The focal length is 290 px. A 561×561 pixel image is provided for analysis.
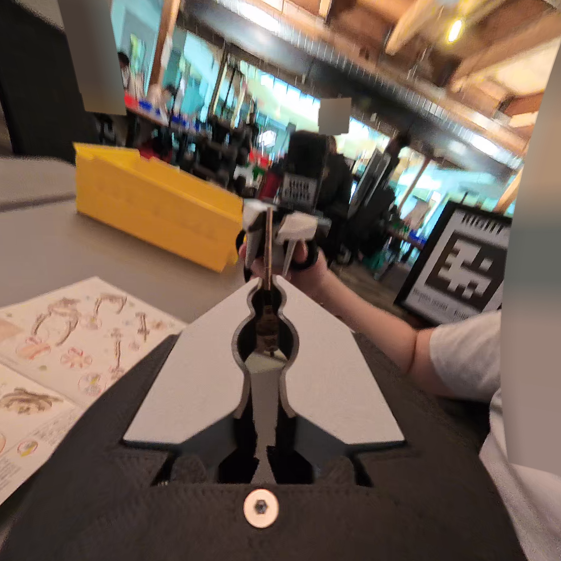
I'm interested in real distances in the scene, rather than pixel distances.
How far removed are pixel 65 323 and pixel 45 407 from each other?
10.7 cm

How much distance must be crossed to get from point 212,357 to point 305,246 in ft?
0.794

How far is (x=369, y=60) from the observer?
5355 millimetres

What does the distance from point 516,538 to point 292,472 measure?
0.212m

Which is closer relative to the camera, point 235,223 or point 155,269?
point 155,269

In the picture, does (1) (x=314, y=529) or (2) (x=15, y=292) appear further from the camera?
(2) (x=15, y=292)

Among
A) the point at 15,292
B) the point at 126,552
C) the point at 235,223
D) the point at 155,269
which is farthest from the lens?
the point at 235,223

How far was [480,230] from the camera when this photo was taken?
2.389 ft

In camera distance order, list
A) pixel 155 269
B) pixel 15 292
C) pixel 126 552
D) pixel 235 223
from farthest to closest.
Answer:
pixel 235 223
pixel 155 269
pixel 15 292
pixel 126 552

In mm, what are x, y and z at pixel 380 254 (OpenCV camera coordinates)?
(1613, -391, 4857)

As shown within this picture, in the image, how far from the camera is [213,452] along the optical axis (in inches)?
2.61

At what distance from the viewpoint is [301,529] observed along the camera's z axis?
0.044 meters

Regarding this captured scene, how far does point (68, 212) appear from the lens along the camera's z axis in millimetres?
484

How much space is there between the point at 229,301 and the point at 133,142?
481.5 cm

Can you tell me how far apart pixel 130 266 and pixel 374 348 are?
1.333 feet

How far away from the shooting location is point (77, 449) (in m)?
0.059

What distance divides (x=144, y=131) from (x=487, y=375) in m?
5.097

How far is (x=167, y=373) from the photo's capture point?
0.258 feet

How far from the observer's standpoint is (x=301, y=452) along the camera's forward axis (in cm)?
7.1

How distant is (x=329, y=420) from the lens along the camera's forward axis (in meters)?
0.066

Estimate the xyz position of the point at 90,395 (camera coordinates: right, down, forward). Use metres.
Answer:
(-0.145, 0.089, 0.211)

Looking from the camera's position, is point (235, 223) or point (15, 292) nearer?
point (15, 292)

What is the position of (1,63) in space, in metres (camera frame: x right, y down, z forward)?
(-0.629, -0.485, 0.682)
